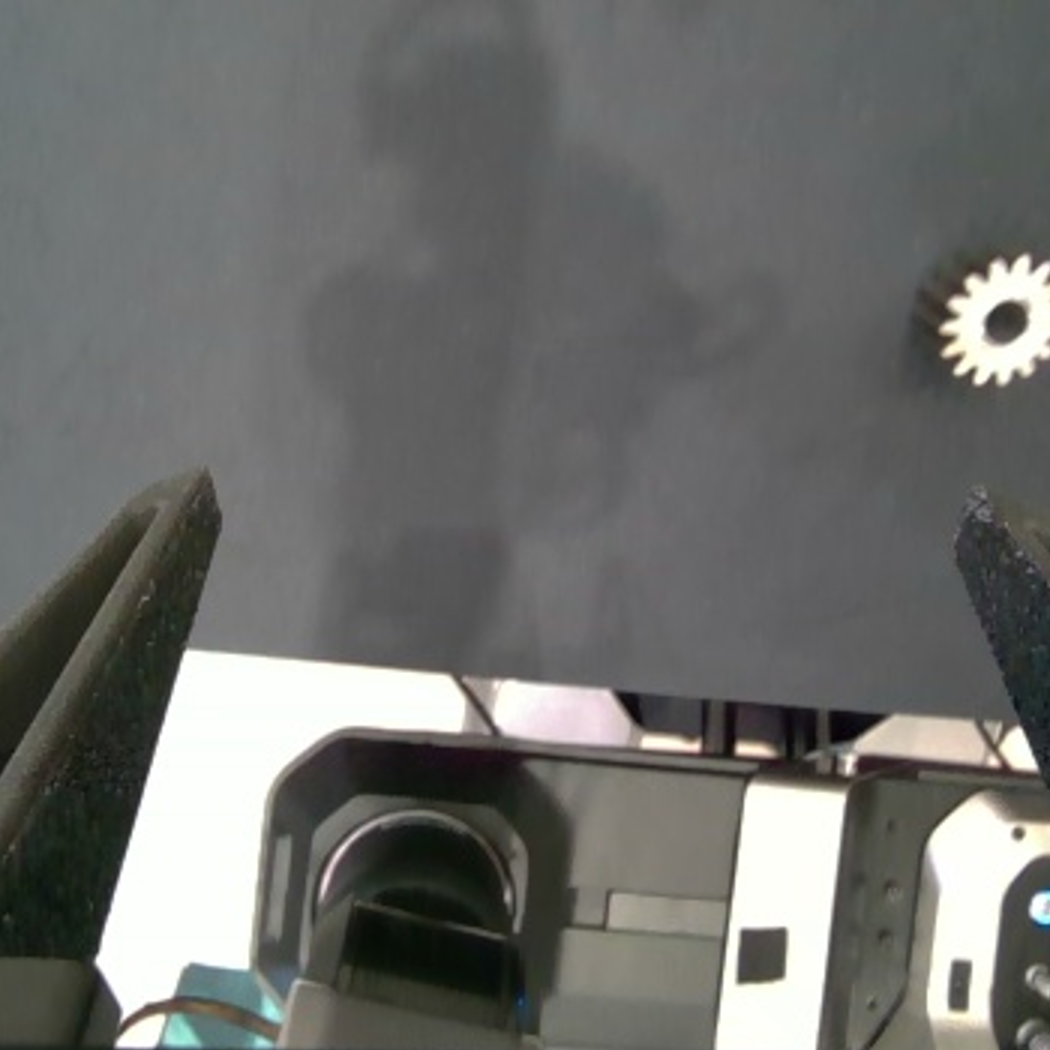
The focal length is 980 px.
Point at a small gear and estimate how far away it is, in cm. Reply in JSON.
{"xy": [997, 304], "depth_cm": 32.1}
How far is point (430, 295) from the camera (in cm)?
33.3
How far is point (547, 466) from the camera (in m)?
0.36
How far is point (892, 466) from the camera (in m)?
0.36
